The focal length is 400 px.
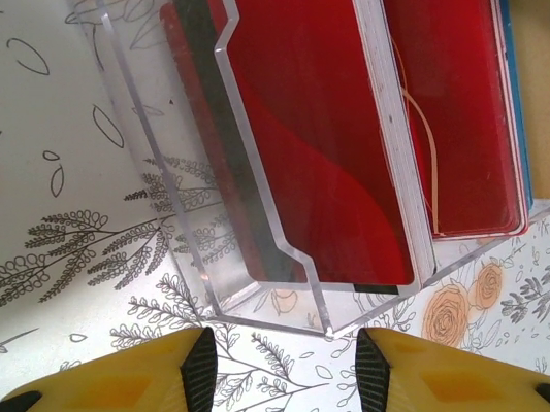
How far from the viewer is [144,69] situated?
0.377ft

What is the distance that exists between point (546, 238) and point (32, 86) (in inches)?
11.57

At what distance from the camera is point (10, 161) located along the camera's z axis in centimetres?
10.0

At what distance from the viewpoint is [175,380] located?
0.066 metres

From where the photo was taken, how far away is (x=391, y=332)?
0.085 meters

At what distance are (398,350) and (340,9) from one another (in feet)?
0.230

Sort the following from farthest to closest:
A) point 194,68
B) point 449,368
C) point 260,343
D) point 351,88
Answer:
1. point 260,343
2. point 194,68
3. point 351,88
4. point 449,368

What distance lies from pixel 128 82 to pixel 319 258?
0.240ft

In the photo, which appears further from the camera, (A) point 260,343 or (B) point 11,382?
(A) point 260,343

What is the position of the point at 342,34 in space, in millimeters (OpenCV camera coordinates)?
(15, -37, 86)

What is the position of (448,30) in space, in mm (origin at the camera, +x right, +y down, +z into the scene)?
(40, -41, 91)

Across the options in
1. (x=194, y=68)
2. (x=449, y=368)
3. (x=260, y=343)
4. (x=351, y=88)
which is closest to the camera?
(x=449, y=368)

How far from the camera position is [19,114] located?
10.0 centimetres

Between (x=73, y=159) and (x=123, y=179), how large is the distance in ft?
0.045

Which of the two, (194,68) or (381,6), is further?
(194,68)

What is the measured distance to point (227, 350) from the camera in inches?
5.45

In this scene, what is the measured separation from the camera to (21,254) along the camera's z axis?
0.338 ft

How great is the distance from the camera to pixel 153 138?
0.118 m

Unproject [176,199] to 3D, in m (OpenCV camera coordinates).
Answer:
(-0.030, -0.002, 0.124)

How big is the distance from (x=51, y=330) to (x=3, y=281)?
0.70 inches

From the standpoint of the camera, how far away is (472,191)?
10.3 centimetres

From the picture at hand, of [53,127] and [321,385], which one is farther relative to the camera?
[321,385]

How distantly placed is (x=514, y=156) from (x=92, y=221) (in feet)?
0.367
